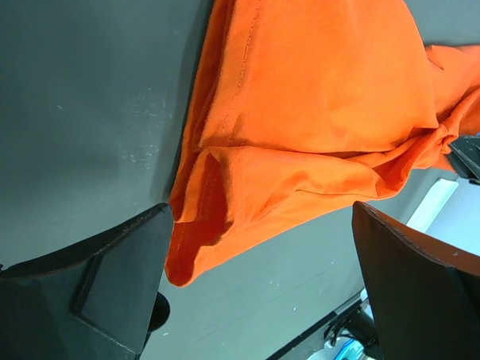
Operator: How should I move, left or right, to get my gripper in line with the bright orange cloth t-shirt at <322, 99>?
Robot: right
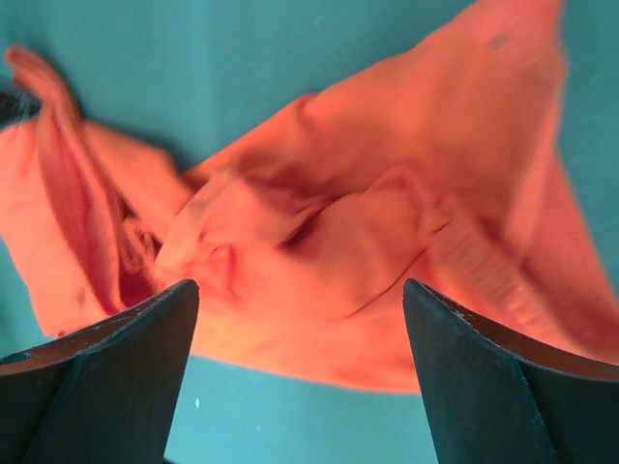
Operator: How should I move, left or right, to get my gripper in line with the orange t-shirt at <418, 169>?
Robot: right
